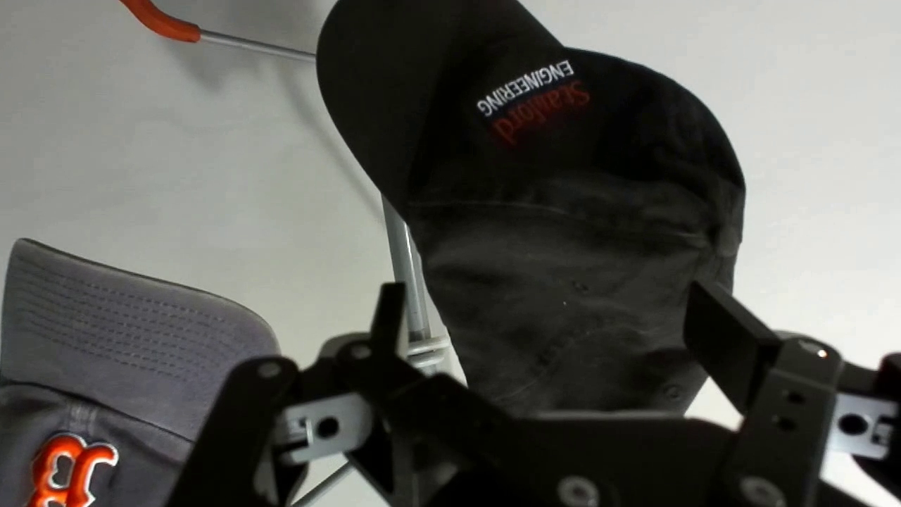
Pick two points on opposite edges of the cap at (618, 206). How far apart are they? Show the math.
Physical size: about 15.8 cm
Opposite edges: (393, 206), (743, 206)
Size in pixels = 743 - 393 = 350 px
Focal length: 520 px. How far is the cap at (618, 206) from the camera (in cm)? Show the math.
Depth = focal length * physical size / size in pixels = 520 * 15.8 / 350 = 23.5 cm
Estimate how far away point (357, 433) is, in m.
0.12
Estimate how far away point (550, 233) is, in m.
0.21
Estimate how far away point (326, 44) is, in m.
0.26
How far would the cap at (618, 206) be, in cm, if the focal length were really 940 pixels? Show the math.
Depth = focal length * physical size / size in pixels = 940 * 15.8 / 350 = 42.4 cm
